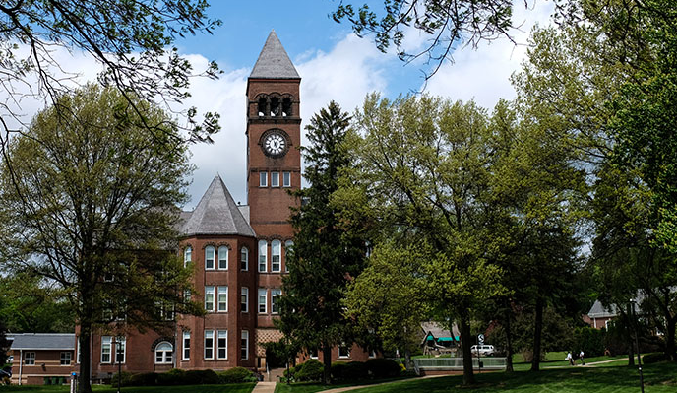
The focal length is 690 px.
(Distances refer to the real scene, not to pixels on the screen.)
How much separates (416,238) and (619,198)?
9597mm

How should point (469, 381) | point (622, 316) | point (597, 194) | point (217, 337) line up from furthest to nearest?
point (217, 337) > point (622, 316) > point (469, 381) > point (597, 194)

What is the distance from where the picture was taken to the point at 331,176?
4194 centimetres

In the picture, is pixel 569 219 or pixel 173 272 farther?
pixel 173 272

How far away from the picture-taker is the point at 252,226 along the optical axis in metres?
54.7

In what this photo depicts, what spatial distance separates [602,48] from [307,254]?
818 inches

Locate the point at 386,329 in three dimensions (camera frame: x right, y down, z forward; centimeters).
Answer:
(207, 577, 2997)

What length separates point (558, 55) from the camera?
28424 mm

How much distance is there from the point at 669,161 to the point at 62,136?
2718 cm

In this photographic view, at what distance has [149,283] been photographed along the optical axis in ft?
110

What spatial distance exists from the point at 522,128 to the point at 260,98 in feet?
101

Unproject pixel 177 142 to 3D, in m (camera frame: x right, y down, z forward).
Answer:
(-1.92, -0.65, 8.24)

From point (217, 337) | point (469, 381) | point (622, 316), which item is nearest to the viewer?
point (469, 381)

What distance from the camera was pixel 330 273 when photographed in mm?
40681

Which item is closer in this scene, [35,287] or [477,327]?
[35,287]

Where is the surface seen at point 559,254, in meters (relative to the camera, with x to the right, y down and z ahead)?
(11.13, 2.93, 34.77)

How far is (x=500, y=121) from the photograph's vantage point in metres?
31.8

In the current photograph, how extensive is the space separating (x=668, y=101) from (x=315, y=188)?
23.8 meters

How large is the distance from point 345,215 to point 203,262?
21583 mm

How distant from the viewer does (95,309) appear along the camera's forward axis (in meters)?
33.1

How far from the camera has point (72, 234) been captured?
3388 cm

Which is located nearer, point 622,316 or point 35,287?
point 35,287

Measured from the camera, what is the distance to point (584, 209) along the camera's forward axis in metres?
27.9
